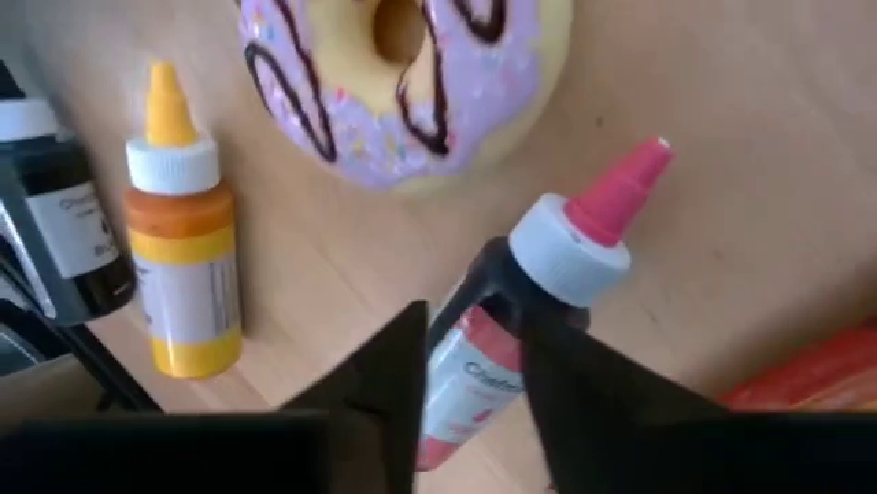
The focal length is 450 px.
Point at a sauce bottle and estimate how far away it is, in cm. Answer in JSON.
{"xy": [178, 198], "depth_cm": 15.0}
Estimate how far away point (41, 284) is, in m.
0.192
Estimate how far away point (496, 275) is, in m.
0.103
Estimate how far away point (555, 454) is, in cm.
8.3
